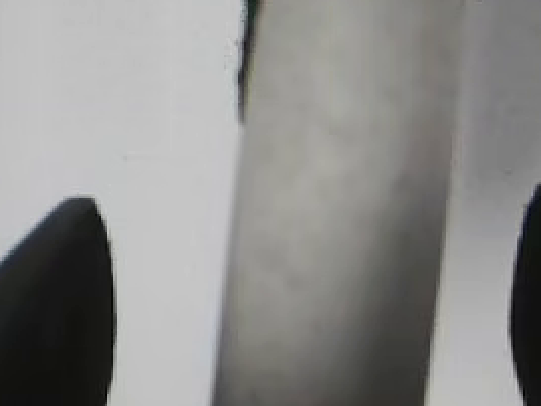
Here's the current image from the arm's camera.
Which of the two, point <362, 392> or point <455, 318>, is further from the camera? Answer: point <455, 318>
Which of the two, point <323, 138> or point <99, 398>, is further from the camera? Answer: point <99, 398>
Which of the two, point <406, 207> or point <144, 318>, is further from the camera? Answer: point <144, 318>
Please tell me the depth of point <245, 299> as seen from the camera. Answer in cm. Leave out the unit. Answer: 8.3
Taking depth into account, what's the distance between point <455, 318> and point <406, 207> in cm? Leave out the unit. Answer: 18.7
